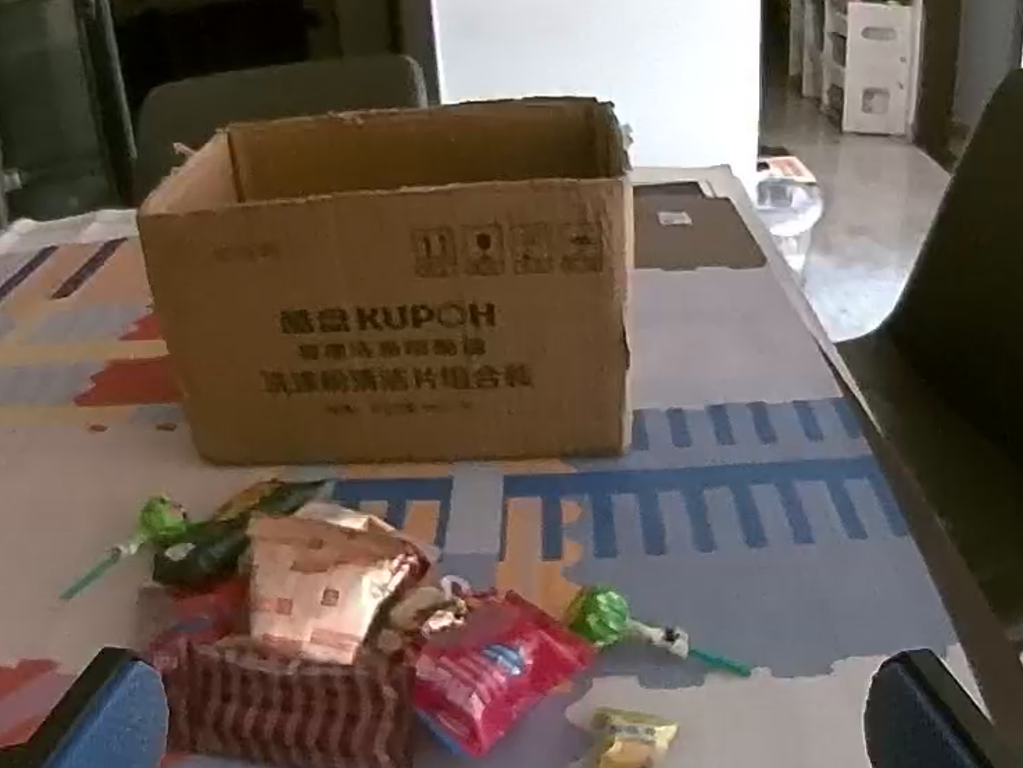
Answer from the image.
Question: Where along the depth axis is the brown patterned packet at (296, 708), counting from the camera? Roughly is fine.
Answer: 28 cm

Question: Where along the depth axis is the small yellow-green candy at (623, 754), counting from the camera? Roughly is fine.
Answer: 27 cm

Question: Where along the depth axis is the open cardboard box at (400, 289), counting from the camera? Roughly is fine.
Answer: 38 cm

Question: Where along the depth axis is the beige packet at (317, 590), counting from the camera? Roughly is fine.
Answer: 31 cm

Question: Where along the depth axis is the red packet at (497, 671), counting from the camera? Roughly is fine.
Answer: 29 cm

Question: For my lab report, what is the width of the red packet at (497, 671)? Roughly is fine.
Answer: 4 cm

